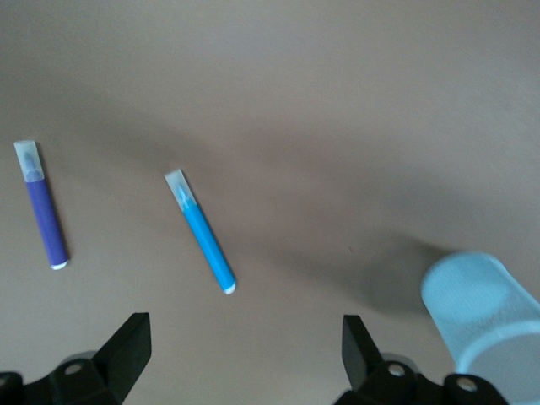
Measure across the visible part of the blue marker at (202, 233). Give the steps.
Real size: about 13.4 cm
Edges: (172, 172), (232, 292)
Size in pixels = sqrt((232 - 172)^2 + (292 - 172)^2) = 134 px
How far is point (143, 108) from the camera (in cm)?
27.3
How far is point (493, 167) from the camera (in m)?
0.27
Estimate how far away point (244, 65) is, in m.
0.25
